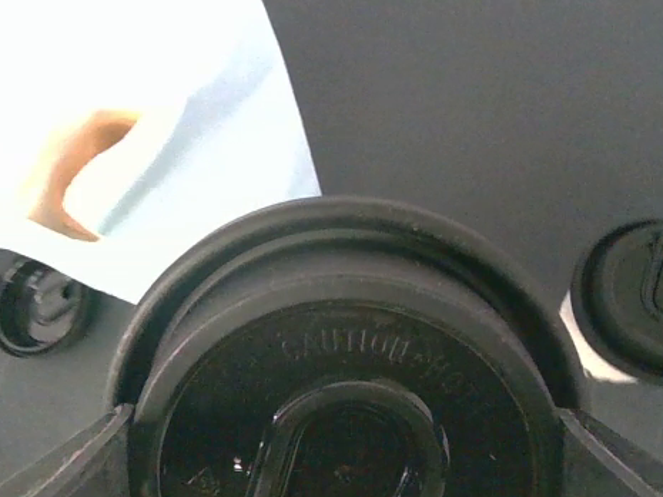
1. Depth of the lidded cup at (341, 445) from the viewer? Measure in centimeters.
9.0 cm
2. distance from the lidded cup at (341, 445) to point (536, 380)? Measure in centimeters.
3.2 cm
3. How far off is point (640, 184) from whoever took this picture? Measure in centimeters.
42.0 cm
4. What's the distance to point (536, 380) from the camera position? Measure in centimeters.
8.5 cm
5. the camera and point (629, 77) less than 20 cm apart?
no
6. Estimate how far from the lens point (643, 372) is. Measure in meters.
0.278 m
